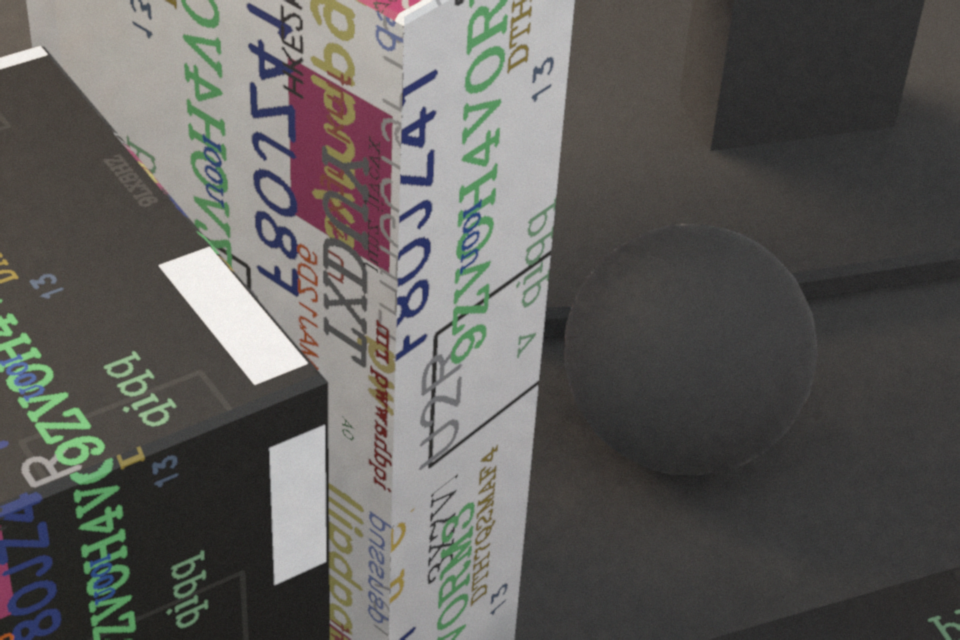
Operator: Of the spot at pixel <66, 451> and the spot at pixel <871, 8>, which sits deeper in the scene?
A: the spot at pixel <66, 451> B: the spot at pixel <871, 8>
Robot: B
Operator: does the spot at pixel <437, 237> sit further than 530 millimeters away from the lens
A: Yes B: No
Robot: B
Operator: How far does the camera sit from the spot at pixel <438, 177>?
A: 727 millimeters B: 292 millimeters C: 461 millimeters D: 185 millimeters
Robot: B
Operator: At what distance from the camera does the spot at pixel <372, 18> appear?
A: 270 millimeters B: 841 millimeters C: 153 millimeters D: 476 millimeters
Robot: A
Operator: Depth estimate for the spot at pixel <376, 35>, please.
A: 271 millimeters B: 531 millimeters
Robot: A
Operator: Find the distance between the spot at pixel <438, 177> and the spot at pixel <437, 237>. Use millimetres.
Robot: 12 millimeters
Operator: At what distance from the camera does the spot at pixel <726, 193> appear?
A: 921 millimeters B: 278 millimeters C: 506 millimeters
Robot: C
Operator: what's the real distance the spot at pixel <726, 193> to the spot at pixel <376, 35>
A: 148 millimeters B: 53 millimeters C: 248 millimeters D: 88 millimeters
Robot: C
